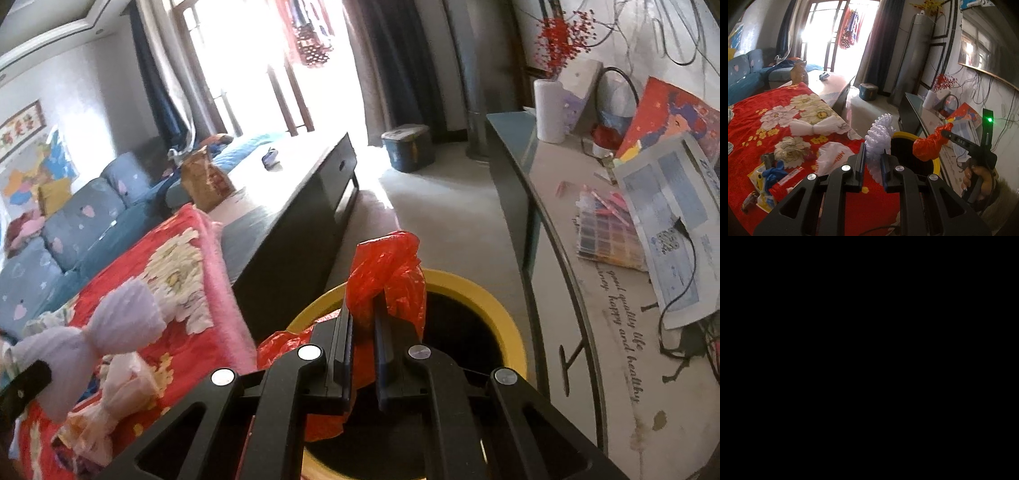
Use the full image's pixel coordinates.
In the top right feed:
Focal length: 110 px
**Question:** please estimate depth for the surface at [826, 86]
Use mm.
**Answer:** 1032

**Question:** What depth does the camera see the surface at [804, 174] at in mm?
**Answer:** 177

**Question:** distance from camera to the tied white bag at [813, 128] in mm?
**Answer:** 280

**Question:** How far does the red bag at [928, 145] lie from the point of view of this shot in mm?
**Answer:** 242

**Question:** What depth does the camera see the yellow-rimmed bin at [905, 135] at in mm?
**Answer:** 486

